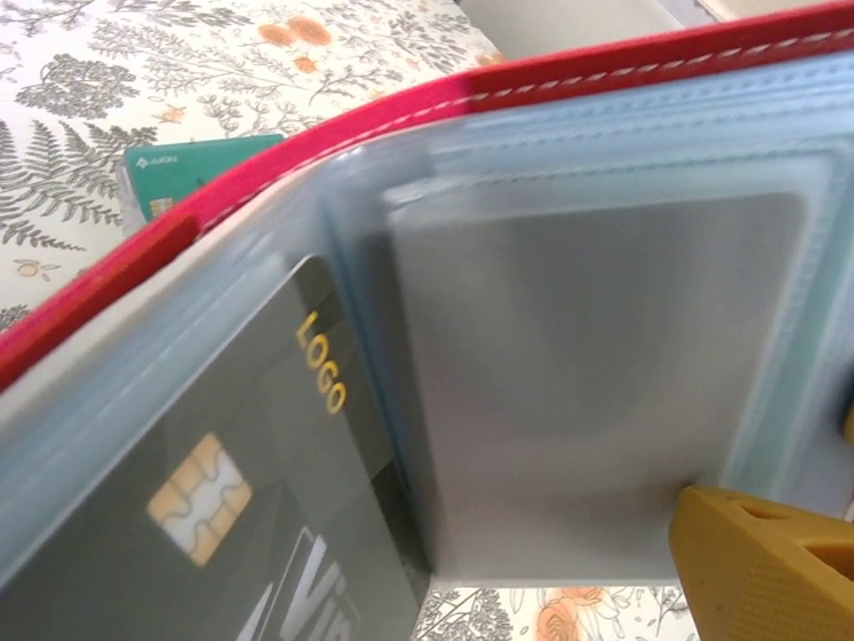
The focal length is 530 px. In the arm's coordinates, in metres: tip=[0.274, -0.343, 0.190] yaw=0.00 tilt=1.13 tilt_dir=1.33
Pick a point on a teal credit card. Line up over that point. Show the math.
Teal credit card: at (162, 174)
Going straight down, the gripper lands at: (391, 541)
Error right in the picture ~ -0.088 m
Error up in the picture ~ 0.179 m
Picture right, in the arm's axes = (cos(yaw), sin(yaw)) = (cos(0.00), sin(0.00)) = (1.000, 0.000)
Picture up, in the arm's axes = (-sin(yaw), cos(yaw)) = (0.000, 1.000)
Move = error right * picture right + error up * picture up = -0.088 * (1.000, 0.000) + 0.179 * (0.000, 1.000) = (-0.088, 0.179) m
New position = tip + move = (0.274, -0.343) + (-0.088, 0.179) = (0.186, -0.164) m
Length of the move = sqrt((-0.088)**2 + 0.179**2) = 0.199 m
Lined up already (within 0.02 m)? 0.199 >= 0.02, so no
